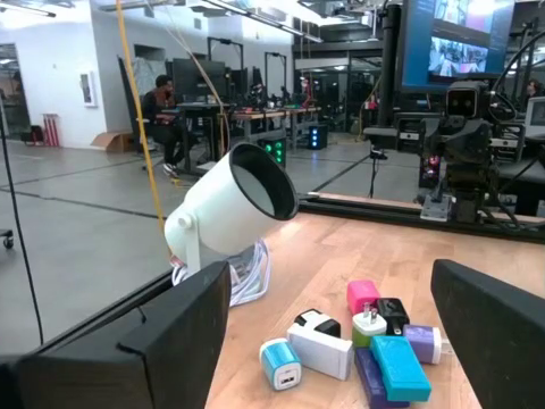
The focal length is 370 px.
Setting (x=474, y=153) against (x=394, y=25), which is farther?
(x=394, y=25)

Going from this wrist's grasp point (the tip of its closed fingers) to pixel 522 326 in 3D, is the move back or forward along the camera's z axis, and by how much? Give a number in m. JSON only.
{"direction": "back", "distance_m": 0.042}

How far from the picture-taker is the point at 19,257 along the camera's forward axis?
2689mm

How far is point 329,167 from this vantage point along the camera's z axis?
491.6cm

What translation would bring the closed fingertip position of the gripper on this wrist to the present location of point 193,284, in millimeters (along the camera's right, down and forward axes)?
(-36, -1, -19)

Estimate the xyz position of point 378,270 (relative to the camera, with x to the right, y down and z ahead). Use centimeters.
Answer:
(16.0, 10.0, 54.3)

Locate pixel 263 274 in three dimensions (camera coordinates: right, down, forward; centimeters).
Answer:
(-1.1, 9.5, 50.3)

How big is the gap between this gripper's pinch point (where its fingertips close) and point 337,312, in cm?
35.9

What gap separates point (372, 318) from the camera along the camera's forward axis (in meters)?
0.363

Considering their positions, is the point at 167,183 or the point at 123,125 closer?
the point at 167,183

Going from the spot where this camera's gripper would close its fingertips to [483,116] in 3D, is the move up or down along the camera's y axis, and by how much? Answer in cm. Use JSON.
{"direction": "up", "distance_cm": 15.6}

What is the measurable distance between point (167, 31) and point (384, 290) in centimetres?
642.5

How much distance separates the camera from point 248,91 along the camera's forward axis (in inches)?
214.82

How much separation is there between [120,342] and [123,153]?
6865 mm

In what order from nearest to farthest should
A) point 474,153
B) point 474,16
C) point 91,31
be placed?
1. point 474,153
2. point 474,16
3. point 91,31

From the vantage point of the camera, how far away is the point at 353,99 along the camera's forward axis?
5742mm

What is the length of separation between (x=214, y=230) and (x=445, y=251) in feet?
1.326

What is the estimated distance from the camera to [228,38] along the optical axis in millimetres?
5892

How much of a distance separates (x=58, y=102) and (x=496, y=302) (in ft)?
24.828

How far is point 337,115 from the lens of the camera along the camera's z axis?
5.857m

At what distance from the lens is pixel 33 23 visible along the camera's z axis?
612.9 cm

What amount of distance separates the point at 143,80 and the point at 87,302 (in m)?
4.612

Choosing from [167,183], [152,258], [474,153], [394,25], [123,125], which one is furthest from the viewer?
[123,125]

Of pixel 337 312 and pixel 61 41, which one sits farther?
pixel 61 41

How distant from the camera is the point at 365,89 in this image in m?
5.678

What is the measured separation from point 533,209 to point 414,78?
0.519 metres

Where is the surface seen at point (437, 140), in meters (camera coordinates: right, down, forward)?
(0.248, -0.096, 0.537)
